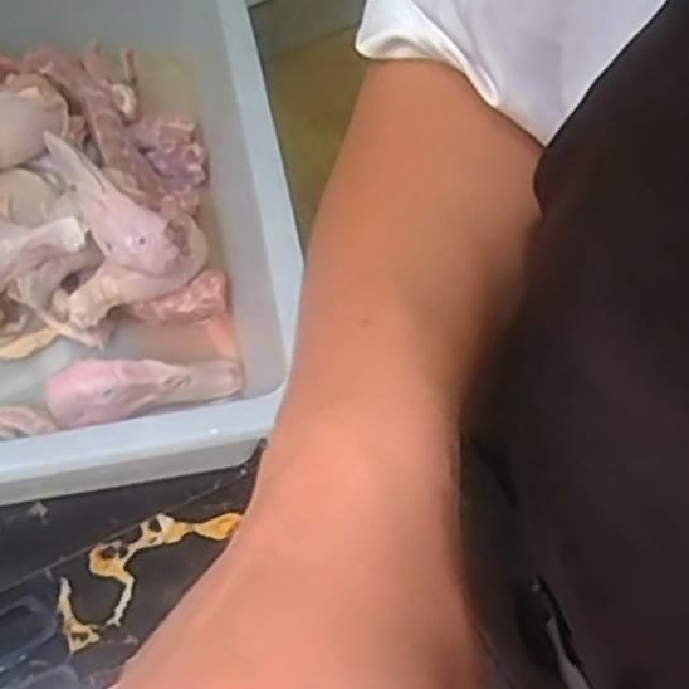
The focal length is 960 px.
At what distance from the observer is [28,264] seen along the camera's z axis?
663 mm

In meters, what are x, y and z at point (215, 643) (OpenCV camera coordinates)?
(-0.028, 0.065, 0.208)

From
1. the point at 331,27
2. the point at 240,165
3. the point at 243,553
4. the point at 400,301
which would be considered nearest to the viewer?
the point at 243,553

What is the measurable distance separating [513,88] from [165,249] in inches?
14.73

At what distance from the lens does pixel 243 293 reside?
0.730 meters

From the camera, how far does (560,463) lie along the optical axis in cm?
30.9

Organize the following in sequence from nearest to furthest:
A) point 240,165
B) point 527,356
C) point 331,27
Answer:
point 527,356 → point 240,165 → point 331,27

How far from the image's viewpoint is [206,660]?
20.6cm

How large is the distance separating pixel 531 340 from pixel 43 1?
67.4 cm

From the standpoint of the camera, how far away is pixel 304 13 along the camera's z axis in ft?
5.332

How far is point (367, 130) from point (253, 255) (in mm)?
410

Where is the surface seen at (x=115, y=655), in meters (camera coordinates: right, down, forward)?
(-0.145, 0.196, 0.600)

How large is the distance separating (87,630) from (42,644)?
1.16 inches

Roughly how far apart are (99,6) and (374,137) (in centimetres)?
53.8

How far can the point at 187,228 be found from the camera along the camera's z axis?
2.248 feet

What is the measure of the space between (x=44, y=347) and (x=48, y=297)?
4.1cm

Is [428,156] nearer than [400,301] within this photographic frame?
No

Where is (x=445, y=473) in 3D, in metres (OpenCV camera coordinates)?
(0.025, 0.032, 0.242)

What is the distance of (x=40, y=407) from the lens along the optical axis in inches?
26.42

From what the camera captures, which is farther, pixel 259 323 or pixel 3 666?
pixel 259 323

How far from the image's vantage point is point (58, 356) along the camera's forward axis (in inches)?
27.43

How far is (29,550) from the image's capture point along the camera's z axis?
641 millimetres
